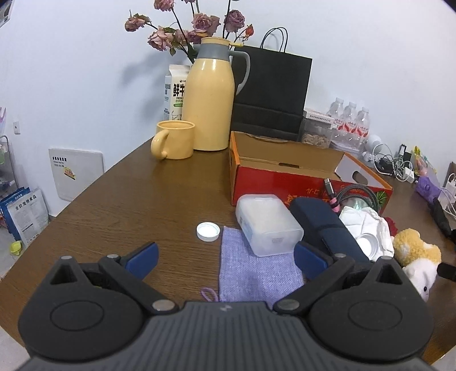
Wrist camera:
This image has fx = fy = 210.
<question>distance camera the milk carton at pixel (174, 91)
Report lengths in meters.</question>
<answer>That's 0.569 m.</answer>
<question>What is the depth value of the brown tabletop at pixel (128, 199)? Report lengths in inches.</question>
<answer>12.8 in, roughly.</answer>
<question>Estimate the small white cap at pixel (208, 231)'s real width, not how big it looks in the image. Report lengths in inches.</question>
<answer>About 1.2 in across.</answer>
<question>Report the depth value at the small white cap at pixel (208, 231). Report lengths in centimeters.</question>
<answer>The camera is 27.2 cm from the small white cap at pixel (208, 231).</answer>
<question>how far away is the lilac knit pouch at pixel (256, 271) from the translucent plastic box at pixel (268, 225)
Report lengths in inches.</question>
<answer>They're about 2.2 in apart.</answer>
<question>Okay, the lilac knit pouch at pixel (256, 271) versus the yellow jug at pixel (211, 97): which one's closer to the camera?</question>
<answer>The lilac knit pouch is nearer the lens.</answer>
